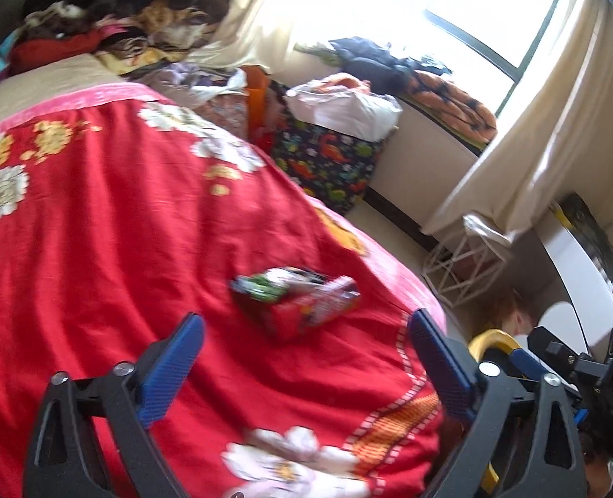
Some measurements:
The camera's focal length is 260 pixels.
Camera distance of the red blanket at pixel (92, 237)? Approximately 155 millimeters
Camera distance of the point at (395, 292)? Approximately 309 millimeters
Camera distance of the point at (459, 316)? Approximately 1197 millimeters
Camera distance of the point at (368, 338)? Approximately 254 millimeters
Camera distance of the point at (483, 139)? Approximately 1027 millimeters
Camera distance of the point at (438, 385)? Approximately 73 millimeters
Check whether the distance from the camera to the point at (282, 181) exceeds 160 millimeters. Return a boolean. True
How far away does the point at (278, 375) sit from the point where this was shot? Approximately 182 millimeters
